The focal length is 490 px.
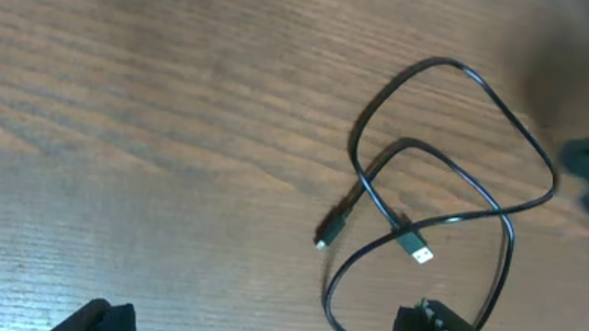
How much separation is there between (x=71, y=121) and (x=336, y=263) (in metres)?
0.196

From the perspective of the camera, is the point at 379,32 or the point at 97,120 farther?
the point at 379,32

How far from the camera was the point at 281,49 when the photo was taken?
1.076 feet

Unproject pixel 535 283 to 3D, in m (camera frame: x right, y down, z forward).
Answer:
(0.196, 0.096, 0.412)

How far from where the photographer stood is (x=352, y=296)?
350mm

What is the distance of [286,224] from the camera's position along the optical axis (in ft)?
1.086

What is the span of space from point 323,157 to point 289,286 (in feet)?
0.295

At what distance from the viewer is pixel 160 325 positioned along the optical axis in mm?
301

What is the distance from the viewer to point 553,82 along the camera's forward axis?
1.369 feet

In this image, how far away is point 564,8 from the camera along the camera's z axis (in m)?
0.422

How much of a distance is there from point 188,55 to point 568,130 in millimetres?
323

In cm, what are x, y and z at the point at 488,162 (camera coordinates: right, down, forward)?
(15.1, -0.3, 39.3)

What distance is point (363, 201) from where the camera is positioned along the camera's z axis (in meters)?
0.352

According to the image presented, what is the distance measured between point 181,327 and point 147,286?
1.37 inches

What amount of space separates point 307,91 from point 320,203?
0.077 m

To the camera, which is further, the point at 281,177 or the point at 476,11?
the point at 476,11

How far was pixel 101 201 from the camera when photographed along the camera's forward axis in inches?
11.31

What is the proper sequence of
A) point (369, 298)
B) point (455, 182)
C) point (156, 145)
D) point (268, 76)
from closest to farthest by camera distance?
point (156, 145) → point (268, 76) → point (369, 298) → point (455, 182)

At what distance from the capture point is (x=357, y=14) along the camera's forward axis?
0.349 meters

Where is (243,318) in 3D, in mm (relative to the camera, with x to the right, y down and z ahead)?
(-34, 100, 321)

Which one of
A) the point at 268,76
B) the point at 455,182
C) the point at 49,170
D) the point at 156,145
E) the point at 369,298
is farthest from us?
the point at 455,182

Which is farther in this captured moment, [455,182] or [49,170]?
[455,182]

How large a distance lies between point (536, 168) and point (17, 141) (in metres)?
0.383
